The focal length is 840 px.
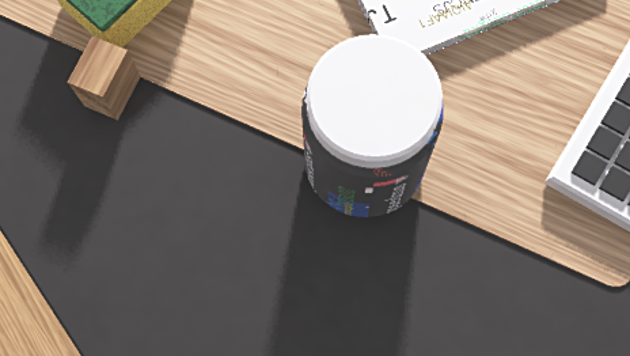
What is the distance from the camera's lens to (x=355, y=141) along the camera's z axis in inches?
16.91

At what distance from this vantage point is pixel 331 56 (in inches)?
17.46

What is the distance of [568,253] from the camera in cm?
52.2

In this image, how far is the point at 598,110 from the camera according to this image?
534mm

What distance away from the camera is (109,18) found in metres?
0.531

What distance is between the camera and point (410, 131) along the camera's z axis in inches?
16.96

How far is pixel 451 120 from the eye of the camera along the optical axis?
1.800ft

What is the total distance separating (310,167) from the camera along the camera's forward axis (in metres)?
0.498

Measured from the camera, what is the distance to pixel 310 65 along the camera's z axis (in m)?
0.561
